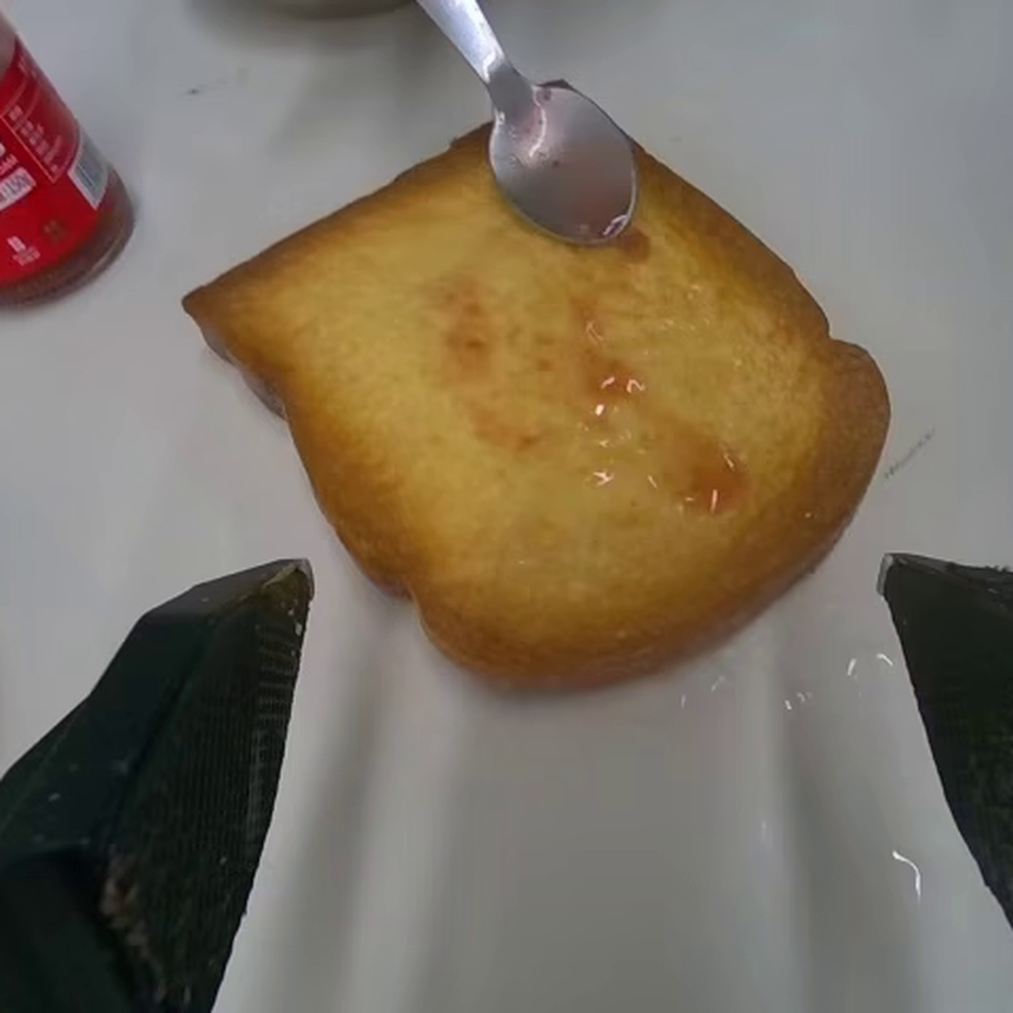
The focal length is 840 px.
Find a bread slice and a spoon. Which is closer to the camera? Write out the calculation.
Bread slice: at (583, 448), depth ≈ 15.4 cm
Spoon: at (564, 169), depth ≈ 18.5 cm
Compare the depths: 15.4 < 18.5
Closer: bread slice
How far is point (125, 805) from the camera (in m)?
0.06
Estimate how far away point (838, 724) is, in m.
0.14
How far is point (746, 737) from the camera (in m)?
0.14
